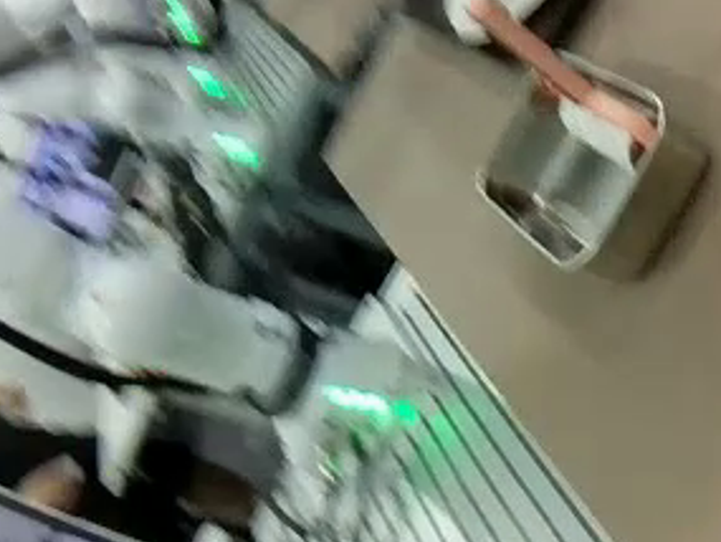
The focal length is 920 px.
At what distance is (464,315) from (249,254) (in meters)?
1.41

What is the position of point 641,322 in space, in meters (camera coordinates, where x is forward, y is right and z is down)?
(0.575, 0.181, 0.033)

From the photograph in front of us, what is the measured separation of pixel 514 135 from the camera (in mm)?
703

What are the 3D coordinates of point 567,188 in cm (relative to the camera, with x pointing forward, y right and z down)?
(69.9, 16.0, -6.5)

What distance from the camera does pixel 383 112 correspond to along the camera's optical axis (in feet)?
3.58

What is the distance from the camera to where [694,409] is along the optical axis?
0.51 m

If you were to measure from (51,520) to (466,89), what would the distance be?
2.698ft

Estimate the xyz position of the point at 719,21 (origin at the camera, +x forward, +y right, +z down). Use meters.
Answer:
(0.608, 0.252, -0.183)

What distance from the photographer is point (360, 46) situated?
1.94m

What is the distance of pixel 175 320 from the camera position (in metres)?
0.96

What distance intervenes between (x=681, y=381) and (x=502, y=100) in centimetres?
40.0

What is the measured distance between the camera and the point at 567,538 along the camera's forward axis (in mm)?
776

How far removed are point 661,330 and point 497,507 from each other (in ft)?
1.24

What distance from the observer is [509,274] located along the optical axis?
0.73 m

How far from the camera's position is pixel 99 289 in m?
0.94

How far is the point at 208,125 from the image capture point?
2146 millimetres

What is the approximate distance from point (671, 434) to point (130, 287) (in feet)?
1.99
